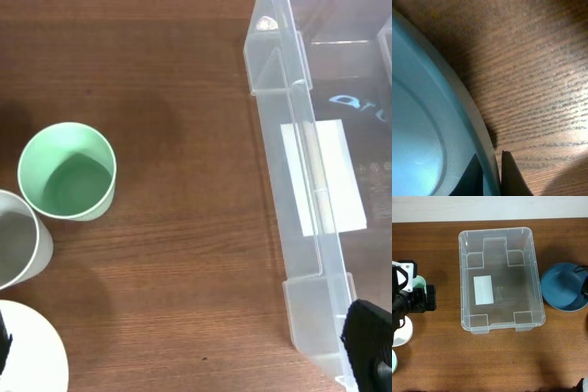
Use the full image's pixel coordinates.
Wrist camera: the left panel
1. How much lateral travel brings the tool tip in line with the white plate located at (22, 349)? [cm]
Left 14.0cm.
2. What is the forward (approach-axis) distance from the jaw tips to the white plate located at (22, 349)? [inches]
5.9in.
